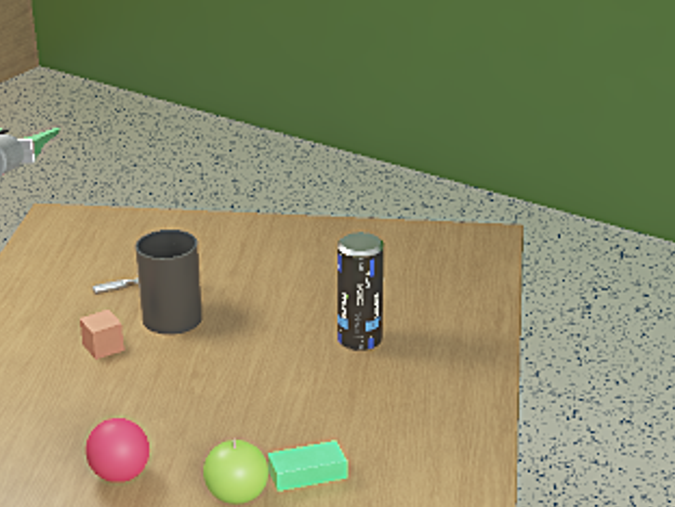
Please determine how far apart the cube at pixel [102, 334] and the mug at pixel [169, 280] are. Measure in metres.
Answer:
The Euclidean distance from the cube at pixel [102, 334] to the mug at pixel [169, 280] measures 0.10 m.
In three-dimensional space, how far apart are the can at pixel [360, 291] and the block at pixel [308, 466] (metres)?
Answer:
Straight-line distance, the can at pixel [360, 291] to the block at pixel [308, 466]: 0.26 m.
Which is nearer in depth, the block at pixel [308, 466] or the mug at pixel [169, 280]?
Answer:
In the comparison between the block at pixel [308, 466] and the mug at pixel [169, 280], the closer to the camera is the block.
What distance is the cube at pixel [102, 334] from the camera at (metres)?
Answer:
The camera is separated from the cube at pixel [102, 334] by 1.57 m.
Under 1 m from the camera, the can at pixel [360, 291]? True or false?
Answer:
false
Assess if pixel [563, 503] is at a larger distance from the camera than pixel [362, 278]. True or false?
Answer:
true
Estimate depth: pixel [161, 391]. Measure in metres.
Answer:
Pixel [161, 391] appears at a camera distance of 1.52 m.
